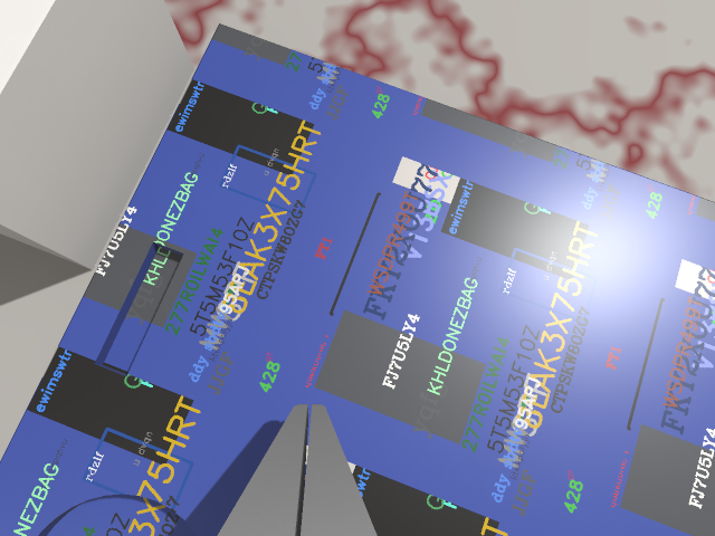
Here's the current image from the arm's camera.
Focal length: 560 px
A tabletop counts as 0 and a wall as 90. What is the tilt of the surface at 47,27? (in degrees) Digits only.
89
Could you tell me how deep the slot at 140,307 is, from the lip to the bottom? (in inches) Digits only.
0.2
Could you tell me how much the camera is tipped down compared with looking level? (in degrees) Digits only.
77
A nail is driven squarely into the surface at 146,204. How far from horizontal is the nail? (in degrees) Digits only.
90
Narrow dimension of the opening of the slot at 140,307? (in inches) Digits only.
0.4
